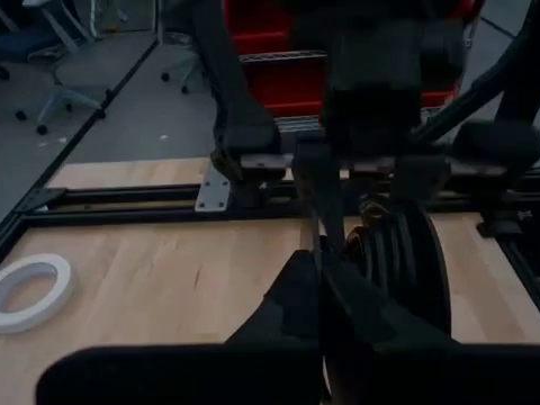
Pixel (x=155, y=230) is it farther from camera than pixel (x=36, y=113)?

No

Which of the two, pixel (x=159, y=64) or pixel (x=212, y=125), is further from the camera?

Pixel (x=159, y=64)

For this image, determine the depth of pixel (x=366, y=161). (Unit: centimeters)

23 cm

